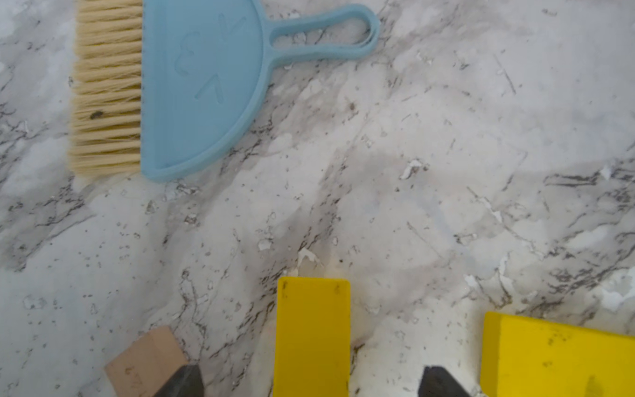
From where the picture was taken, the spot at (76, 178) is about 159 mm away.
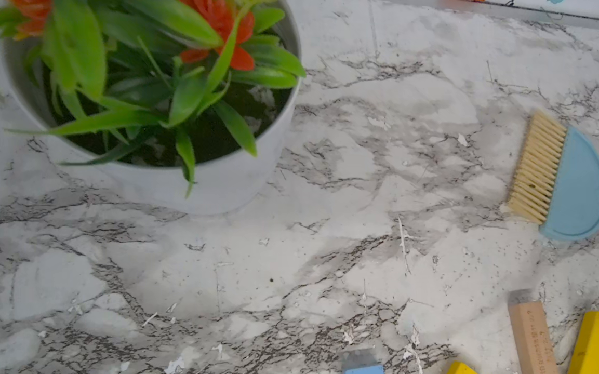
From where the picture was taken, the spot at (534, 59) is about 369 mm away.
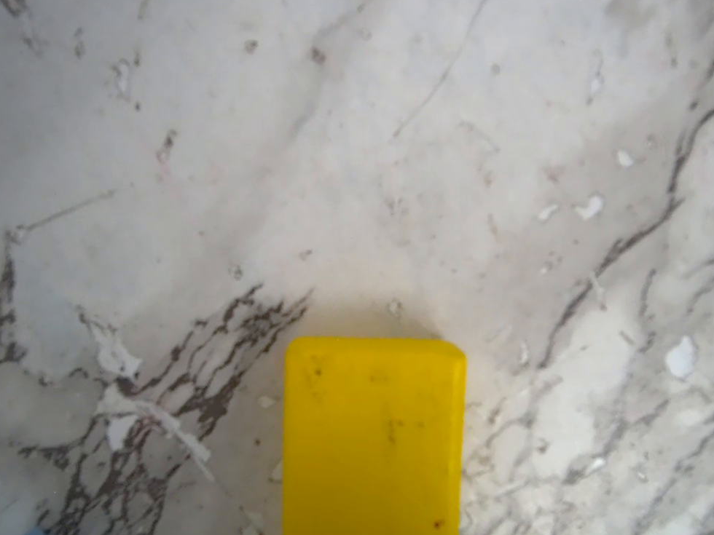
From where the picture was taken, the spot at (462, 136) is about 94 mm away.
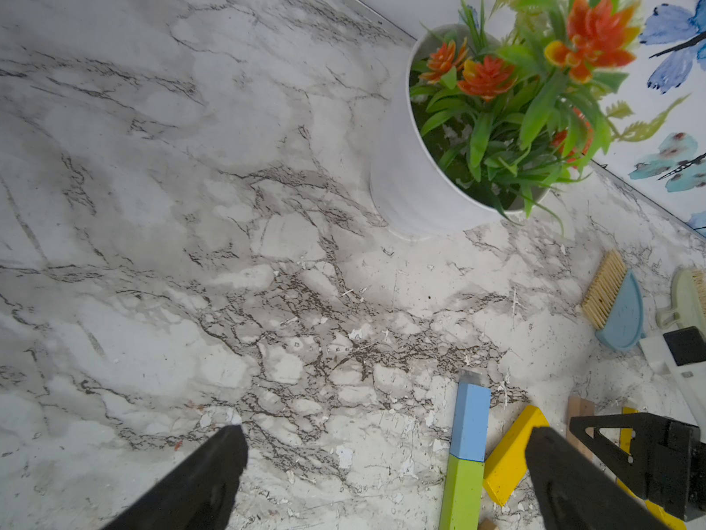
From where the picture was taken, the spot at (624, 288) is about 378 mm away.
